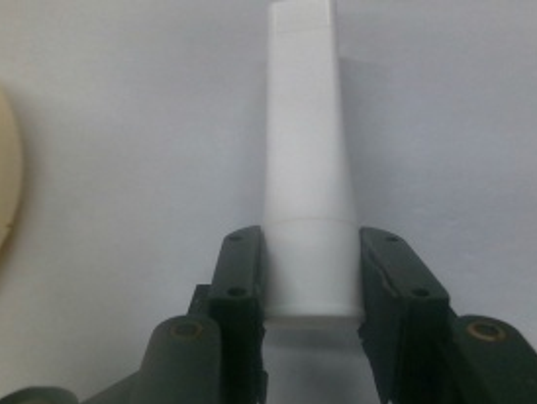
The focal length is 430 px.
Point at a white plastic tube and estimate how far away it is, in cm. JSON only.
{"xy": [310, 228], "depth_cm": 8.1}
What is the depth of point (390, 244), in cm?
8.6
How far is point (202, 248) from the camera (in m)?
0.126
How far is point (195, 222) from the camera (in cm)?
12.8
